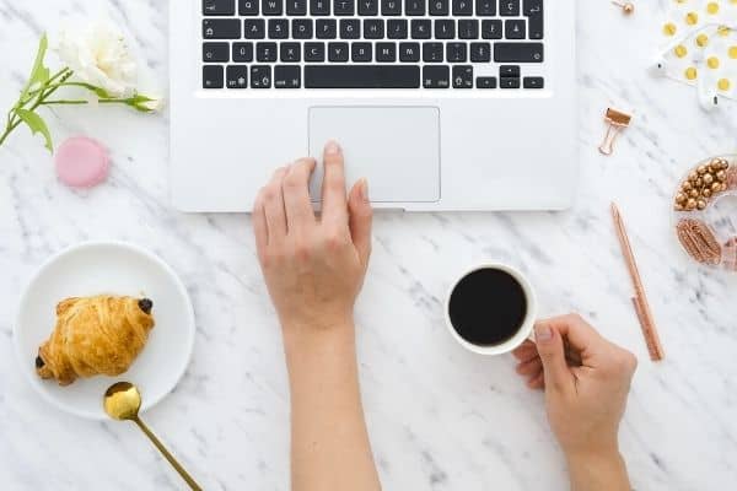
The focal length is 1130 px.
1. Is the croissant or the rose gold pen the larger object?
The rose gold pen.
2. Can you measure the white ceramic plate @ (x=113, y=281) to the rose gold pen @ (x=639, y=290)? [inches]
17.1 in.
3. how far is it the croissant @ (x=95, y=338) to the keyboard key @ (x=361, y=76)
[inches]
11.6 in.
4. 3 in wide hole, the white ceramic plate pass or not
(yes/no)
No.
5. wondering how long the keyboard key @ (x=361, y=76) is
[inches]
3.6 in.
6. Checking: how far is the keyboard key @ (x=361, y=76) from my camera right now? [inches]
35.5 in.
7. Can the hand, opened 6 in, get around the white coffee mug? (yes/no)
Yes.
8. I need the width of the rose gold pen. [inches]
0.3 in.
